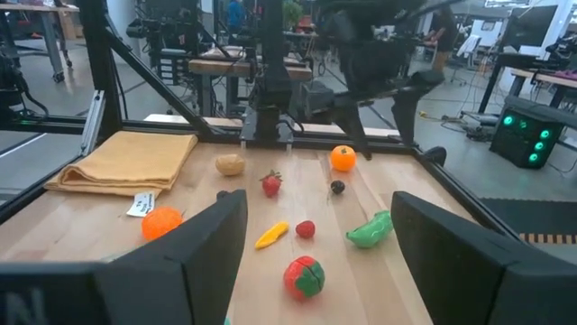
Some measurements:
[request] If the green pepper at pixel (373, 231) were pushed sideways until it fit snugly against the strawberry at pixel (271, 181), which way would it travel in the photo, right or left?
[reply] left
[request] If you stuck a marker halfway between the green pepper at pixel (373, 231) and the strawberry at pixel (271, 181), which side of the marker would the strawberry at pixel (271, 181) be on, right or left?
[reply] left
